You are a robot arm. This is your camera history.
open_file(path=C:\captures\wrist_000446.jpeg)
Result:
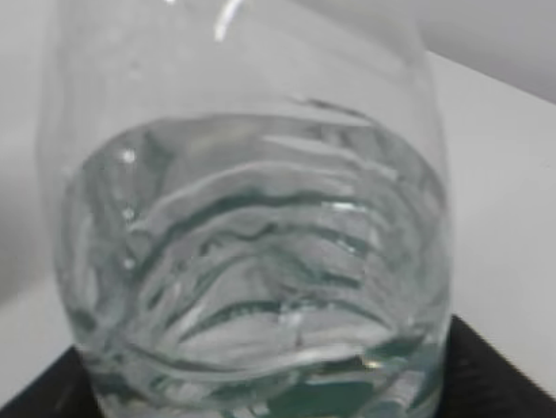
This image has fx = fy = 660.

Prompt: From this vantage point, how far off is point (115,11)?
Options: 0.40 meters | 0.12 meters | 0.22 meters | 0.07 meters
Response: 0.40 meters

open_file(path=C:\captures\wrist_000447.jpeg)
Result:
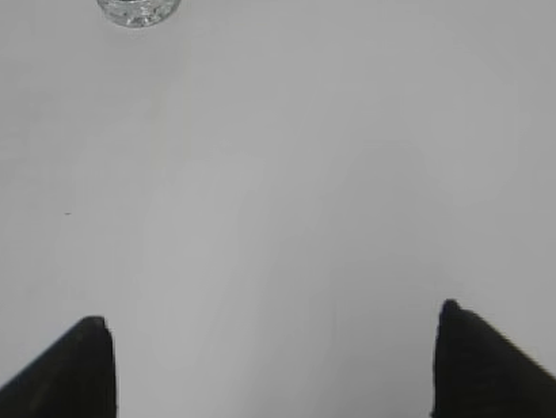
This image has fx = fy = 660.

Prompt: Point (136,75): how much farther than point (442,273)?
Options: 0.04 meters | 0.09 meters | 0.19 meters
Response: 0.09 meters

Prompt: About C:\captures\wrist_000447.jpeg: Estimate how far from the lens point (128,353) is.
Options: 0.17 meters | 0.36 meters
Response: 0.36 meters

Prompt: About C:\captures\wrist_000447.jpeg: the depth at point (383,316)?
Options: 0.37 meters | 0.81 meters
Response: 0.37 meters

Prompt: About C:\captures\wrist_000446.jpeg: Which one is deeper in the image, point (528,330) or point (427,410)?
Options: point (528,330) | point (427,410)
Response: point (528,330)

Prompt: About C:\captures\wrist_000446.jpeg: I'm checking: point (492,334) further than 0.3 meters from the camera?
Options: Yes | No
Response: No

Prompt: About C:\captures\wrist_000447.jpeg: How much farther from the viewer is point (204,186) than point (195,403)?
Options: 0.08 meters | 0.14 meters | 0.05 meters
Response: 0.08 meters

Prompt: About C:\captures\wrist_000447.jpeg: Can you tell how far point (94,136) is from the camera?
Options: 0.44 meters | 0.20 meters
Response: 0.44 meters

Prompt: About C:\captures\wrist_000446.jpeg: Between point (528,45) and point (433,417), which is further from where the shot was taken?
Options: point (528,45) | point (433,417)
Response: point (528,45)

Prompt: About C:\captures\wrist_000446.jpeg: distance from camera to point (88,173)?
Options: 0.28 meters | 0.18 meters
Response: 0.28 meters

